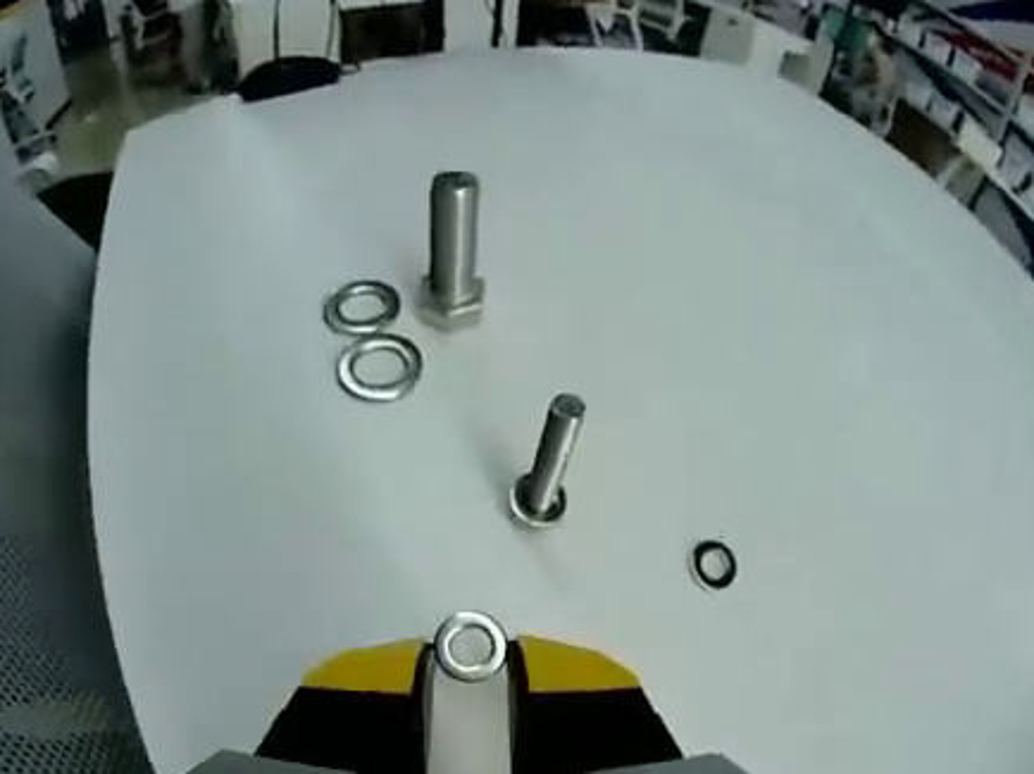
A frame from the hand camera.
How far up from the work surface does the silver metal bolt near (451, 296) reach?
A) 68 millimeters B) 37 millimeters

A

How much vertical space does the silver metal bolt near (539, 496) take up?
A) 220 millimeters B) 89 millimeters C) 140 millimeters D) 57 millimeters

D

